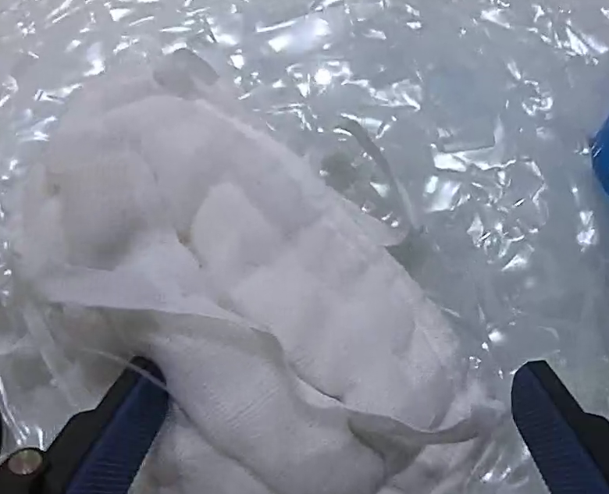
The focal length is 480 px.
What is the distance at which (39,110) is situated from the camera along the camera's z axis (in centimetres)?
15.9

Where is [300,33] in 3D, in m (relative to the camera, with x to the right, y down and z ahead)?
(-0.002, -0.082, 0.172)

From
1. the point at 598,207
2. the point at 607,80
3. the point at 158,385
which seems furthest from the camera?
the point at 607,80

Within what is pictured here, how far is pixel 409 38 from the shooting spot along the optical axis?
6.81 inches

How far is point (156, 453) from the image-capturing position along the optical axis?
0.354ft

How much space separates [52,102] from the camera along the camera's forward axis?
16.0cm

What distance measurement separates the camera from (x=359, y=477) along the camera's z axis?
10.5 centimetres

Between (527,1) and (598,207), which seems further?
(527,1)

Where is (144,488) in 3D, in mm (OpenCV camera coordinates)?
(-44, 66, 114)

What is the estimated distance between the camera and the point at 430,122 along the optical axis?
0.159 m

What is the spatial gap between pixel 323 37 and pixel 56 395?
15.6 centimetres

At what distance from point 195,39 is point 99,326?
11.9 centimetres

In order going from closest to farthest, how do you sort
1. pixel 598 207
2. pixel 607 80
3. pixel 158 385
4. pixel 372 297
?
pixel 158 385, pixel 372 297, pixel 598 207, pixel 607 80

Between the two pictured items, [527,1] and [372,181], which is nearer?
[372,181]

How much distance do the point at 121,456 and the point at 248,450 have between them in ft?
0.097

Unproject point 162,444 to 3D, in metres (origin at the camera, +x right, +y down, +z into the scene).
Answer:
(-0.035, 0.048, 0.107)

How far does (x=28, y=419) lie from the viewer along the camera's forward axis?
0.121m

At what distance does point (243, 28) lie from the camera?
172 mm

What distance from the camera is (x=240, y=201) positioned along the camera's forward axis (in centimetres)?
12.5

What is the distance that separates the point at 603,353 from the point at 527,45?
130 mm

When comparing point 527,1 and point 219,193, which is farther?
point 527,1

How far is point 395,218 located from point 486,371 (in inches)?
2.13

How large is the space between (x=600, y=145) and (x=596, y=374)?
0.262 ft
